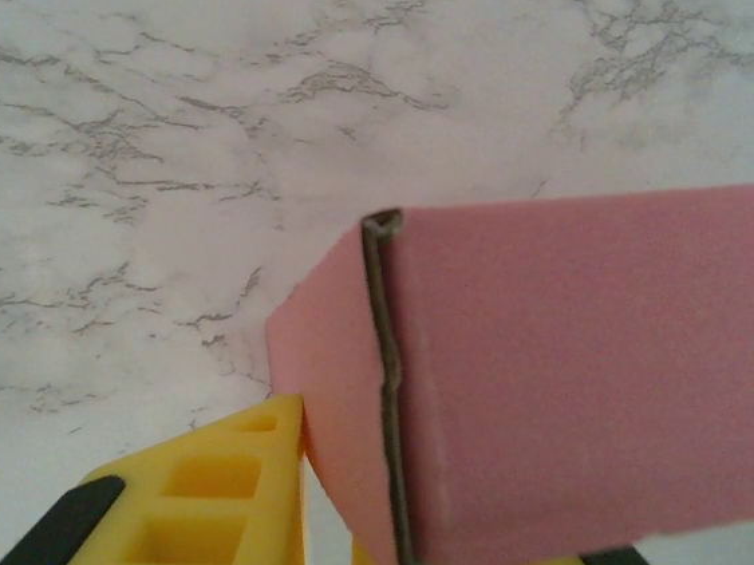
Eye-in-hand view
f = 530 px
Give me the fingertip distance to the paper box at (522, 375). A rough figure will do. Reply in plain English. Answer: 50 millimeters.
